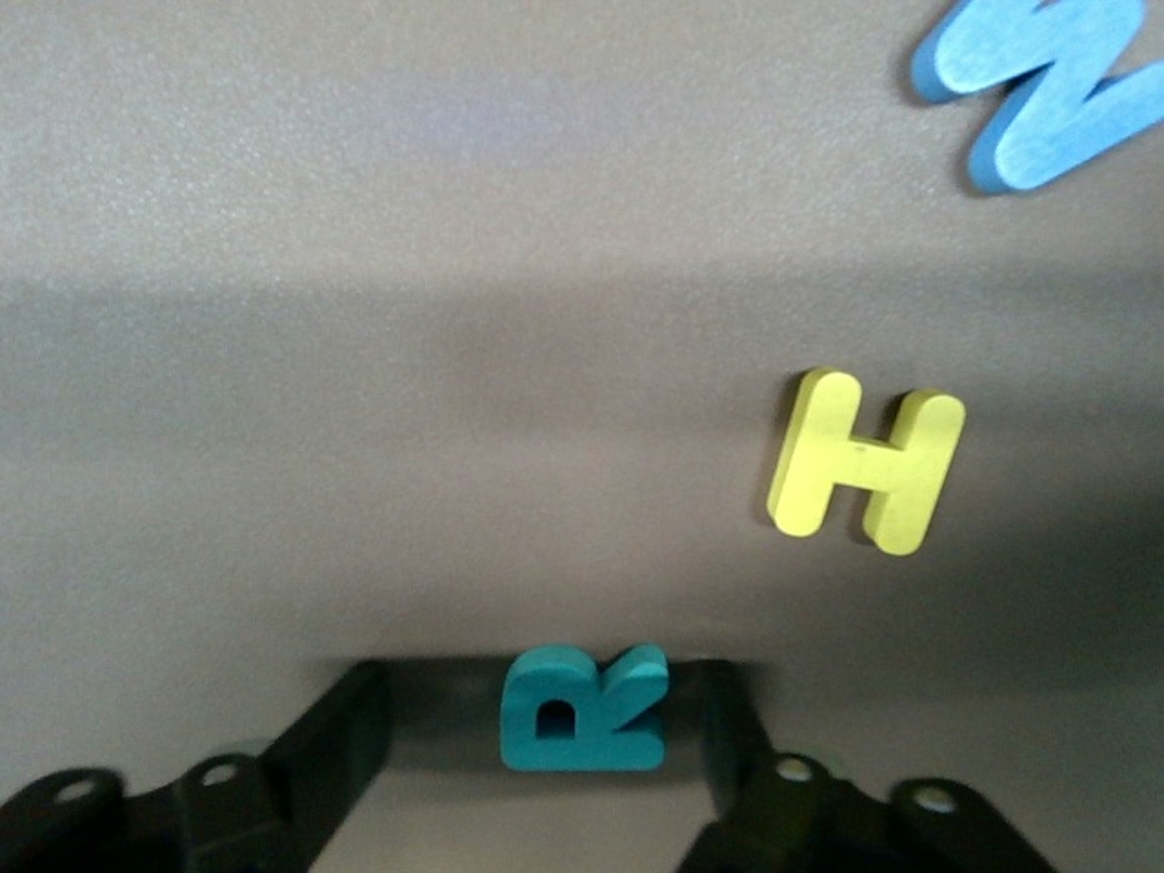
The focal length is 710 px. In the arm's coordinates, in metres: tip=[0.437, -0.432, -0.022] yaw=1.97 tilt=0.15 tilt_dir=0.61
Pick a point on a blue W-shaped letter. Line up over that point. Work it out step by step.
Blue W-shaped letter: at (1064, 113)
Where the gripper would land: (543, 710)
Error right in the picture: about 0.091 m
Error up in the picture: about 0.123 m
Picture right, in the arm's axes = (cos(yaw), sin(yaw)) = (cos(1.97), sin(1.97)) = (-0.389, 0.921)
Picture up, in the arm's axes = (-sin(yaw), cos(yaw)) = (-0.921, -0.389)
Move = error right * picture right + error up * picture up = 0.091 * (-0.389, 0.921) + 0.123 * (-0.921, -0.389) = (-0.149, 0.036) m
New position = tip + move = (0.437, -0.432) + (-0.149, 0.036) = (0.288, -0.396) m
Length of the move = sqrt((-0.149)^2 + 0.036^2) = 0.153 m
Already lined up (within 0.02 m)? 0.153 >= 0.02, so no
